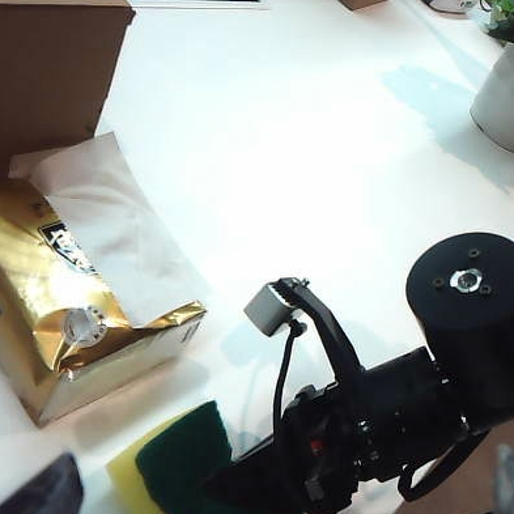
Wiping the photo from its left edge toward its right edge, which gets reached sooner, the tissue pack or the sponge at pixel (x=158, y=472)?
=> The tissue pack.
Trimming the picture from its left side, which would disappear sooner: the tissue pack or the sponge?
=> The tissue pack.
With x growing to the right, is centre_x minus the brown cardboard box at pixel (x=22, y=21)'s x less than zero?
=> No.
